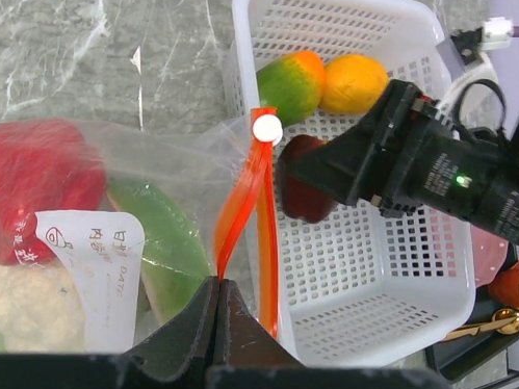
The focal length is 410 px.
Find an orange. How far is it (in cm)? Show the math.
Position in the image: (355, 81)
Edges: (351, 114), (359, 55)
Size in the image = sqrt((359 - 351)^2 + (114 - 55)^2) = 60 px
Physical size ≈ 6.2 cm
Depth = focal length * physical size / size in the image = 410 * 6.2 / 60 = 42.4 cm
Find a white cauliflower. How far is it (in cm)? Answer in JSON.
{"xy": [28, 305], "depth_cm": 26.3}
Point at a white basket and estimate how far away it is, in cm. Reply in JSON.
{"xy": [380, 301], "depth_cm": 48.2}
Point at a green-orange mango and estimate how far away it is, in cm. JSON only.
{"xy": [290, 83], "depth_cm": 38.7}
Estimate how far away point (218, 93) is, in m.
0.424
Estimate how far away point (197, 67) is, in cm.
41.2
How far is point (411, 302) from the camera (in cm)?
47.2
